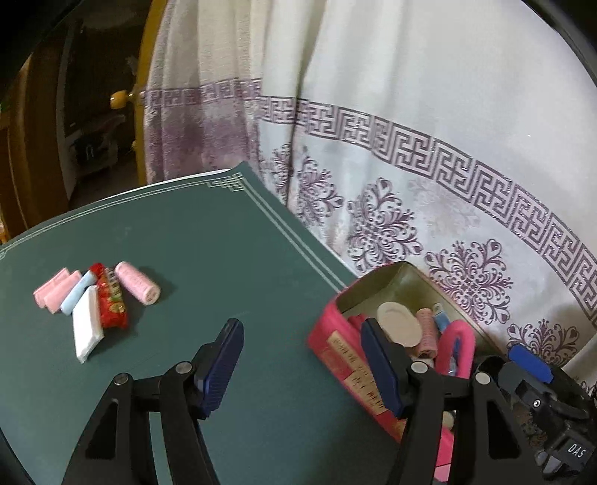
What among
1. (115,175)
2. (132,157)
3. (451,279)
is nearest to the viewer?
(451,279)

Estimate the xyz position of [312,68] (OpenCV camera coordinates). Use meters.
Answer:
(0.014, -0.273, 0.237)

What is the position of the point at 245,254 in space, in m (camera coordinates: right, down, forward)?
(-0.081, -0.012, 0.325)

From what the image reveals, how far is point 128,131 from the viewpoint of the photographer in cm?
216.2

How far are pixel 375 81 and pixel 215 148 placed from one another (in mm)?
434

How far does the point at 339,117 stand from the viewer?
259mm

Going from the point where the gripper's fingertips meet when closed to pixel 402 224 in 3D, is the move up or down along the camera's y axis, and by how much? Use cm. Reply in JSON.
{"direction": "up", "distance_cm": 8.4}

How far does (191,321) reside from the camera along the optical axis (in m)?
0.23

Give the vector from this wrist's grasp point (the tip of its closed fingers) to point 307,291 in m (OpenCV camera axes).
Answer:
(0.007, 0.003, 0.167)

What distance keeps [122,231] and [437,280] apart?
496 millimetres

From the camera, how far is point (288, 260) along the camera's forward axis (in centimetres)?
33.3

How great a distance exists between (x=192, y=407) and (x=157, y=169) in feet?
2.00

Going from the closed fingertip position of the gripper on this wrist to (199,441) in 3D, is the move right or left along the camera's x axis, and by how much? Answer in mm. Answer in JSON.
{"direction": "left", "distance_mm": 27}

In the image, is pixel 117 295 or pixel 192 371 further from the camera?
pixel 117 295

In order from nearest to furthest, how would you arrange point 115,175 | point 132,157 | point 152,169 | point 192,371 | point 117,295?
point 192,371 < point 117,295 < point 152,169 < point 115,175 < point 132,157

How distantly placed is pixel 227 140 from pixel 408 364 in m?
0.56

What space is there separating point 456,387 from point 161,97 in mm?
659

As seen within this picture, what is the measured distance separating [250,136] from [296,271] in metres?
0.33

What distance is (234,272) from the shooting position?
11.60 inches

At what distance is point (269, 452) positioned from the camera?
0.488 ft

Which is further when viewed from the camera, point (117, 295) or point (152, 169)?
point (152, 169)

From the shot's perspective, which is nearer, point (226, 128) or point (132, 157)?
point (226, 128)

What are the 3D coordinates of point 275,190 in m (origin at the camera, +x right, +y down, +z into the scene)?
(-0.053, -0.143, 0.443)

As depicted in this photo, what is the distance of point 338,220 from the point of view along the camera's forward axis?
354 millimetres

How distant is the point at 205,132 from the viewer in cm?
47.4

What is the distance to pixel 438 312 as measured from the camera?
0.24m

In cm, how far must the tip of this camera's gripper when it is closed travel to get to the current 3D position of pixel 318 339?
9.0
